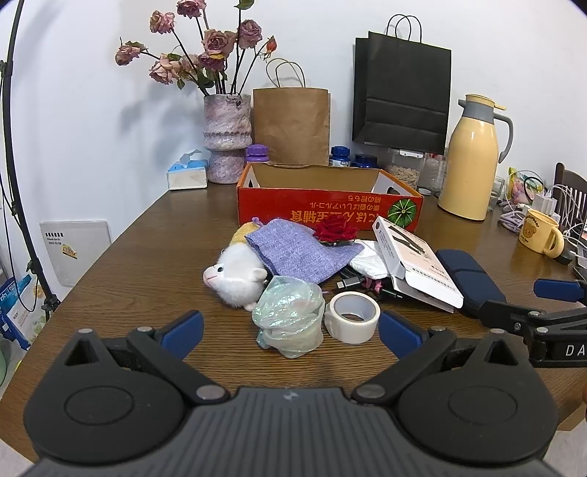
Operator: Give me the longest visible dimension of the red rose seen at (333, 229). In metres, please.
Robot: 0.053 m
